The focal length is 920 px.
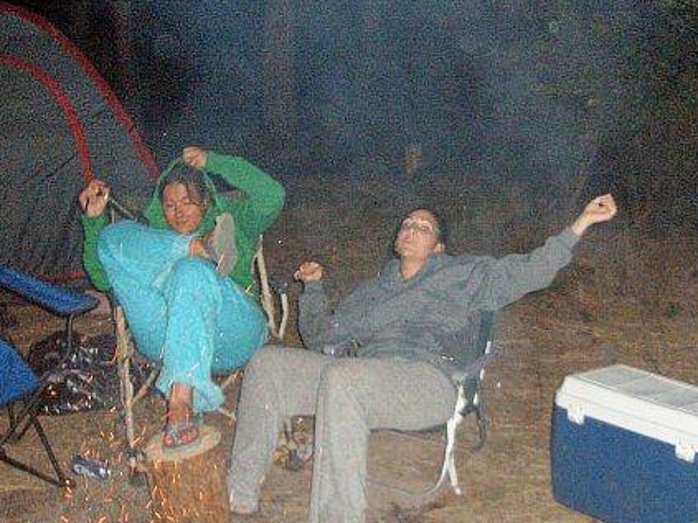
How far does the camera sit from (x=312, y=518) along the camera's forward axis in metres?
3.22

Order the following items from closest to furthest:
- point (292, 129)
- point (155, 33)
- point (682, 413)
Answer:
point (682, 413), point (292, 129), point (155, 33)

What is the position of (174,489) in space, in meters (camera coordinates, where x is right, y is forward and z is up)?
(-0.57, 3.07, -0.75)

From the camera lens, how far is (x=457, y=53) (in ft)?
45.3

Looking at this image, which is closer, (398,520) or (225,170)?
(398,520)

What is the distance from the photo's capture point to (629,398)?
3057 mm

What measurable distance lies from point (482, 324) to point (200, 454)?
1.15 metres

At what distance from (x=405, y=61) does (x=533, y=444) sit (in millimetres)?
11755

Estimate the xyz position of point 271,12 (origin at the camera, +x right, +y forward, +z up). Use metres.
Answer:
(-0.86, 10.28, 2.76)

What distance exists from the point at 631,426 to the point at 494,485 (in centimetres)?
80

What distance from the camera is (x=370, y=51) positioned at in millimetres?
15771

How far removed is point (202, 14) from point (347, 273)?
11.9 metres

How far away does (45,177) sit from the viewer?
5857 millimetres

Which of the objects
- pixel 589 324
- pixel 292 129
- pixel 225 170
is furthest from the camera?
pixel 292 129

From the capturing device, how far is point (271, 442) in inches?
134

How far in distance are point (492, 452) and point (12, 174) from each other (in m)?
3.53

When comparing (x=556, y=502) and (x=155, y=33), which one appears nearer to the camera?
(x=556, y=502)

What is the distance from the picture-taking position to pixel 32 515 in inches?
137

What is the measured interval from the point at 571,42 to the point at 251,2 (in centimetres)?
1110

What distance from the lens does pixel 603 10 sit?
6.87 meters

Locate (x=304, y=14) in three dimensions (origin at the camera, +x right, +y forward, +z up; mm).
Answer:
(-819, 17103, 4569)

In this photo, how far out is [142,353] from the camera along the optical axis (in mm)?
3791

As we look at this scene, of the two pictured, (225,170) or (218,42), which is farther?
(218,42)
